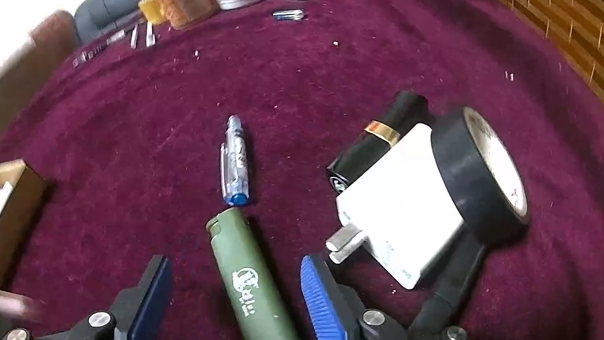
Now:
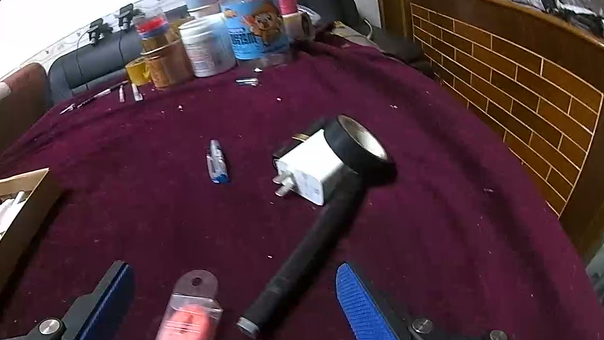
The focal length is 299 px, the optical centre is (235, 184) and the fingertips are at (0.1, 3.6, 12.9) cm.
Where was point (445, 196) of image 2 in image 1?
[587, 281]
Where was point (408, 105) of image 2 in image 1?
[528, 78]
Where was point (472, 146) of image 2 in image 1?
out of view
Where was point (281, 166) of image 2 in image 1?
[346, 209]
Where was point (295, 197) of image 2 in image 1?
[365, 263]
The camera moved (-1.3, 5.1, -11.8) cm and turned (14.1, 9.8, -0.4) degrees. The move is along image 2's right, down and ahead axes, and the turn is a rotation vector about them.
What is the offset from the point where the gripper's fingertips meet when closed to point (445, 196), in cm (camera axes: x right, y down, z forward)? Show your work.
In image 1: (587, 281)
Lens distortion: too large to triangulate
Depth by eye ≈ 18.5 cm
Right of the camera ≈ 16.0 cm
Down from the camera ≈ 0.9 cm
From the fingertips = (right, down, depth) - fingertips = (16.0, 0.9, 18.5) - (0.1, 3.6, 12.9) = (15.9, -2.7, 5.6) cm
Would the fingertips close on that exact spot? no
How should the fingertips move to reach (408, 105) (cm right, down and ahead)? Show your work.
In image 1: (528, 78)
Lens distortion: too large to triangulate
Depth by eye ≈ 27.8 cm
Right of the camera ≈ 18.9 cm
Down from the camera ≈ -8.6 cm
From the fingertips = (right, down, depth) - fingertips = (18.9, -8.6, 27.8) - (0.1, 3.6, 12.9) = (18.8, -12.2, 14.9) cm
Would the fingertips close on that exact spot? no
